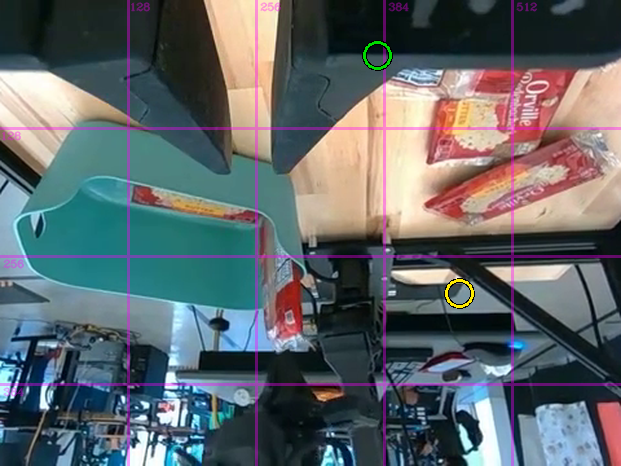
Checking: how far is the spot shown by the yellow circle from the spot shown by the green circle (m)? About 0.857 meters.
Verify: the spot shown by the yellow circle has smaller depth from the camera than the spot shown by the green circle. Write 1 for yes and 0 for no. 0
